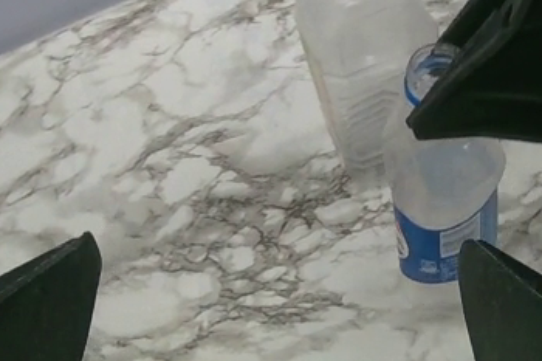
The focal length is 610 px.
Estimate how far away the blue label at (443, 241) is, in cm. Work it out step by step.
True size ~ 5.6 cm
Edges: (398, 249), (496, 232)
Apparent size = sqrt((496 - 398)**2 + (249 - 232)**2) = 99 px
Distance from the camera = focal length * true size / apparent size = 610 * 5.6 / 99 = 34.5 cm
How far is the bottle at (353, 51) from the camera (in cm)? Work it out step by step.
True size ~ 8.7 cm
Edges: (308, 65), (438, 27)
Apparent size = sqrt((438 - 308)**2 + (65 - 27)**2) = 135 px
Distance from the camera = focal length * true size / apparent size = 610 * 8.7 / 135 = 39.3 cm
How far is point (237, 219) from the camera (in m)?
0.530
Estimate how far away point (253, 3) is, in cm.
65.0
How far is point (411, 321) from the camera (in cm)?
46.1
